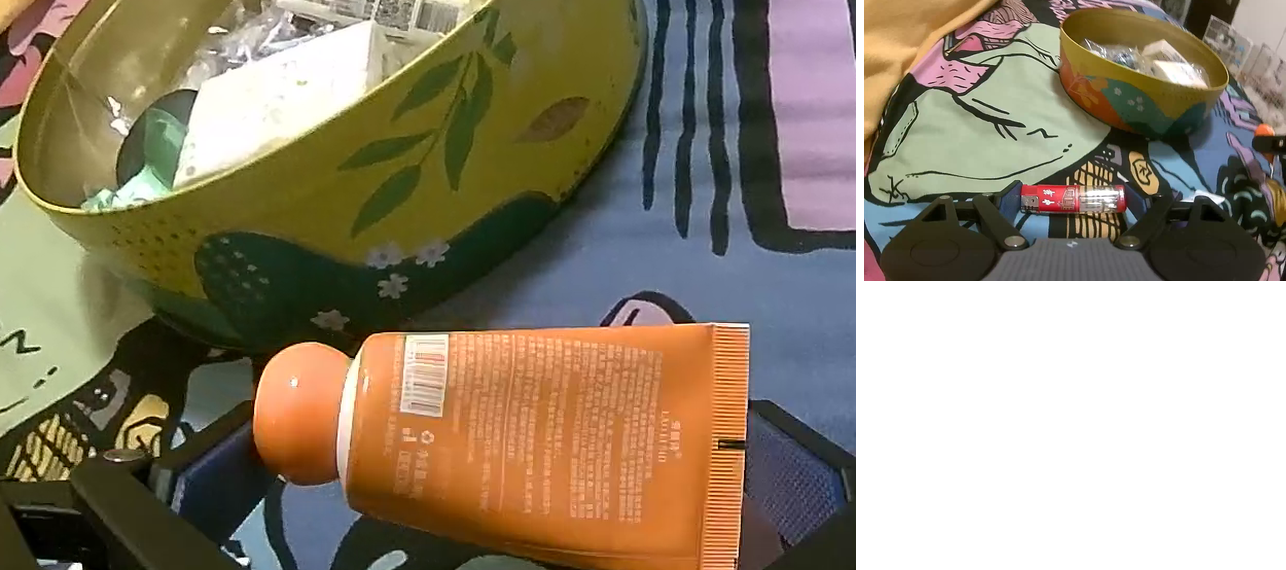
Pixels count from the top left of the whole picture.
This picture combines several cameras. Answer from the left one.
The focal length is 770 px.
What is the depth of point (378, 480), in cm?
11.5
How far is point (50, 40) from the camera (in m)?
0.50
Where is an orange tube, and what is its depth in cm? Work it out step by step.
Pixel: (516, 453)
Edge pixels: (495, 547), (502, 331)
Size in the image = √((502 - 495)² + (547 - 331)²) = 216 px
True size ≈ 3.4 cm
Depth = focal length × true size / size in the image = 770 × 3.4 / 216 = 12.1 cm
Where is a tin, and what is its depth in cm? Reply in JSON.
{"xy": [351, 154], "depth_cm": 20.5}
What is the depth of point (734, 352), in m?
0.11
